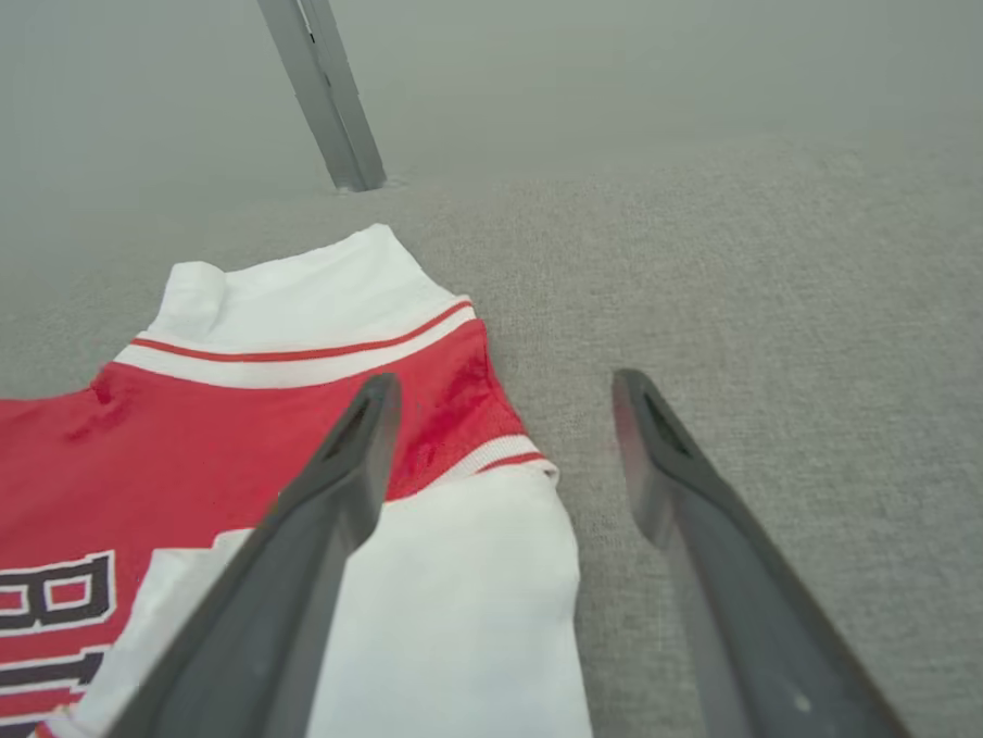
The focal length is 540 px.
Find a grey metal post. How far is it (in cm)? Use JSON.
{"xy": [286, 5], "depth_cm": 56.2}
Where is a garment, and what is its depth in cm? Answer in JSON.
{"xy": [1, 529], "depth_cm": 19.7}
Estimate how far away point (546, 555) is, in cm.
14.2
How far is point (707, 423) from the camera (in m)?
0.178
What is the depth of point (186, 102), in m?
0.642
